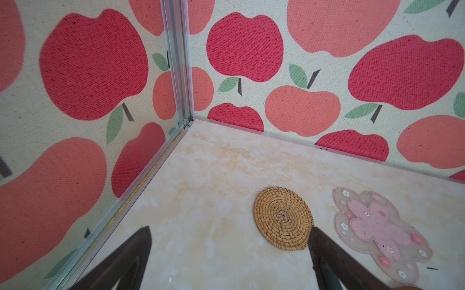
Input: does the gripper need to shift right to line up with the rattan coaster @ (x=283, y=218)
Reply YES or NO.
Output: YES
Input: How far in front of the end effector tip, along its axis, is the rattan coaster? Don't use digits.
Output: one hundred thirty-nine millimetres
